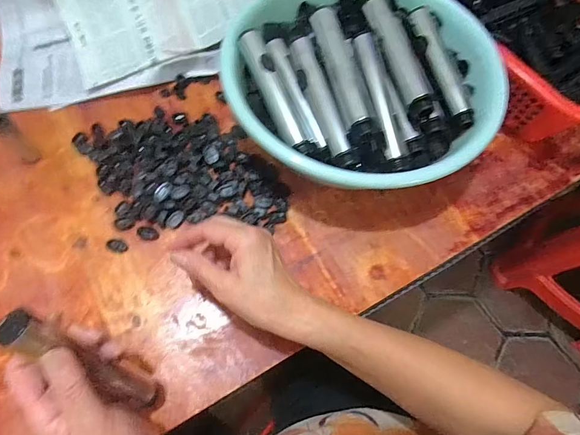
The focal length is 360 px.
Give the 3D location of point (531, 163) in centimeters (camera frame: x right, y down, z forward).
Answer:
(30.3, -6.9, 48.4)

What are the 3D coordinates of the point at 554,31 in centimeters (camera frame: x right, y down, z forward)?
(34.4, -24.4, 50.2)

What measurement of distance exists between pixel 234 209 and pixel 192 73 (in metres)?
0.209

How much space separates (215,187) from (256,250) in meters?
0.149

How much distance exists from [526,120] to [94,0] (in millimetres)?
585

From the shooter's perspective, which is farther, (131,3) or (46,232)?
(131,3)

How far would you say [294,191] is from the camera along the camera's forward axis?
0.436 metres

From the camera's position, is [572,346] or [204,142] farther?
[572,346]

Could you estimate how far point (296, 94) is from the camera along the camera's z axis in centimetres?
39.1

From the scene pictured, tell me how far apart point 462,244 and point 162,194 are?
0.348 m

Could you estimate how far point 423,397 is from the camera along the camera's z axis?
0.980ft

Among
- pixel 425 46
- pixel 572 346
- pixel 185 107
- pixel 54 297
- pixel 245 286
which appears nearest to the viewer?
pixel 245 286

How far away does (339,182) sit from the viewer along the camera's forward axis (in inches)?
14.17

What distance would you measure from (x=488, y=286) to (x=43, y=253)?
1.139 meters

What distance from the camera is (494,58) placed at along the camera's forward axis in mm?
415

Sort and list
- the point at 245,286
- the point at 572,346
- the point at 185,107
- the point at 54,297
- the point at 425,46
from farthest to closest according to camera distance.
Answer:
the point at 572,346
the point at 185,107
the point at 425,46
the point at 54,297
the point at 245,286

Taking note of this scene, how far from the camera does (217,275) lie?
0.300 m

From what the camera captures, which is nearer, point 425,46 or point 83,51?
point 425,46

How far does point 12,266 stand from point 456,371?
440 mm

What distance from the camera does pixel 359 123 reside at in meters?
0.346

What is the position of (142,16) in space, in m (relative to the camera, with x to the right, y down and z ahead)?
(-0.204, -0.278, 0.487)

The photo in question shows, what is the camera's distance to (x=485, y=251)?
1.134 meters

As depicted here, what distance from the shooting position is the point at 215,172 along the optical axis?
427 millimetres
